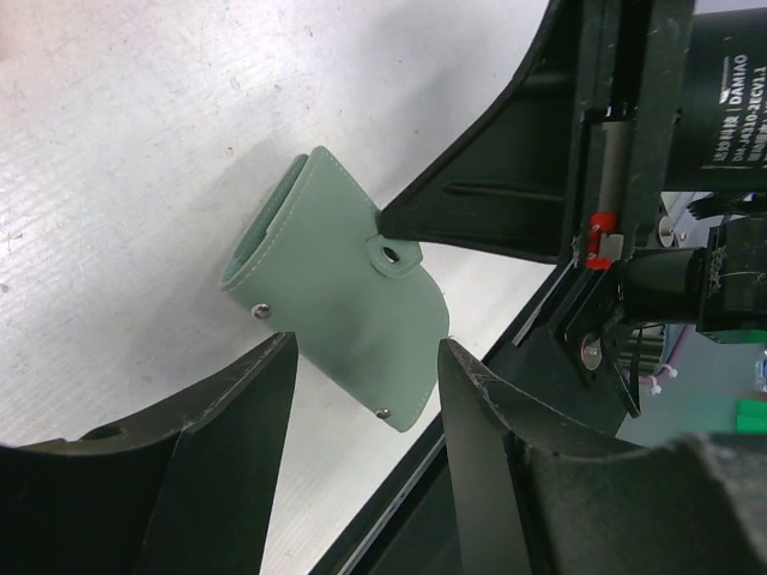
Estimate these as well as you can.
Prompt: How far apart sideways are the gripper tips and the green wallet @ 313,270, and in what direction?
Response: 20 mm to the left

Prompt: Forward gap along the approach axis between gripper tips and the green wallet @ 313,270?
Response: 31 mm

